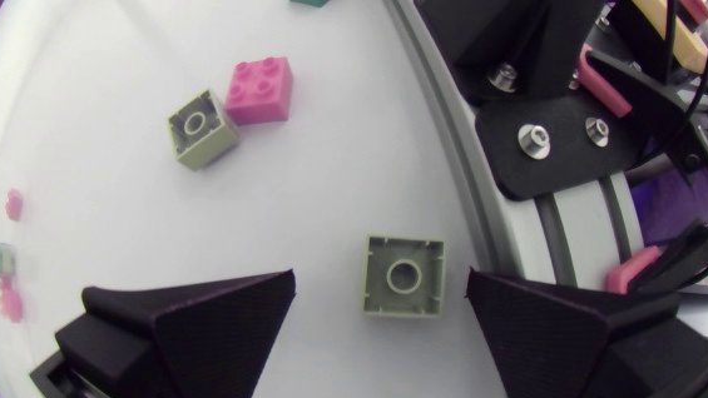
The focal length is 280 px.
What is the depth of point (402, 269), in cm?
11.4
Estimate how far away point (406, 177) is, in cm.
13.8
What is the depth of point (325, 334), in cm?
11.9
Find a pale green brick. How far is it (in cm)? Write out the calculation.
Pixel: (402, 275)
Endpoints: (364, 274), (444, 280)
Size in the image = √((444 − 364)² + (280 − 274)²) = 80 px
Actual size ≈ 3.2 cm
Depth = focal length × actual size ÷ size in the image = 280 × 3.2 ÷ 80 = 11.2 cm
